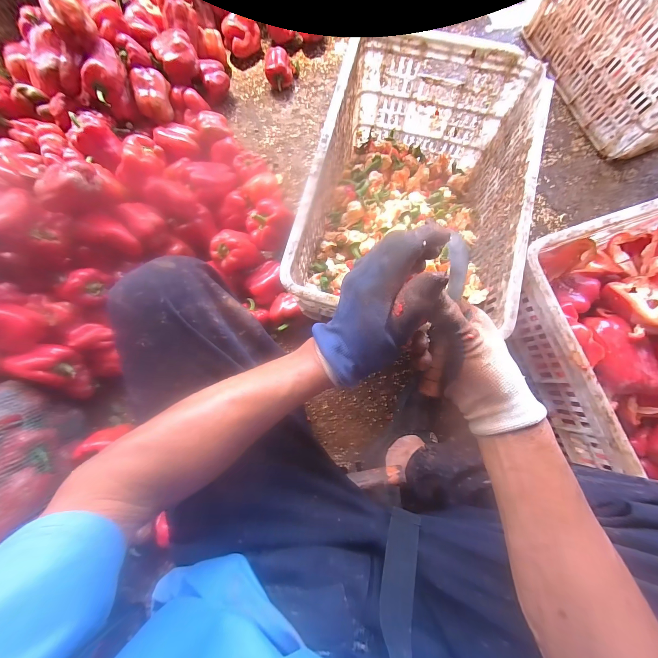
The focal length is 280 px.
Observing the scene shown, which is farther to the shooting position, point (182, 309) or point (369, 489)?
point (369, 489)

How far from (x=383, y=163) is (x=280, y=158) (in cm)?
32.1

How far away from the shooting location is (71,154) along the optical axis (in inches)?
25.26

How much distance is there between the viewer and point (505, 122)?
0.580 m

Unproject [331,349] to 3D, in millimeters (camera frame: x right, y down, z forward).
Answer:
(2, 19, 264)

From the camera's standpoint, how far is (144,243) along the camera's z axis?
0.653m

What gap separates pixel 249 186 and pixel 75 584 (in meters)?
0.757

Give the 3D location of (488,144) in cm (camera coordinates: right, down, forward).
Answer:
(36.2, -42.0, 64.1)

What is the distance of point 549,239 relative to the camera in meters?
0.431

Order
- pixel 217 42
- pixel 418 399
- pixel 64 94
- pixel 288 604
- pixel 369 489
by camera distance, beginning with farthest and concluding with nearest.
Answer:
pixel 217 42 → pixel 64 94 → pixel 418 399 → pixel 369 489 → pixel 288 604

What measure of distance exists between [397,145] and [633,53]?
20.70 inches

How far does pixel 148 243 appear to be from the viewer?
0.655 metres

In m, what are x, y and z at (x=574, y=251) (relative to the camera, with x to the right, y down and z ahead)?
(0.393, -0.124, 0.451)

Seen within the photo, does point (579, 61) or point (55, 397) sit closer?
point (55, 397)

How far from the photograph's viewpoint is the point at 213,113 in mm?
746

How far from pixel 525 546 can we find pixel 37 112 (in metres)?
1.304

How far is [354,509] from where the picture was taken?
329mm

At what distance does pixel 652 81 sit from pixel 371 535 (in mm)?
1033

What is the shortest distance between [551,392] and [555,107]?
792 millimetres

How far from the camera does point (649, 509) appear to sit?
0.290m

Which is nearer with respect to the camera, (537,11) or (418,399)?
(418,399)

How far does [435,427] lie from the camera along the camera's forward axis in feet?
1.888

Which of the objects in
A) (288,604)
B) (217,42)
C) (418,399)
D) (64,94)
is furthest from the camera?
(217,42)
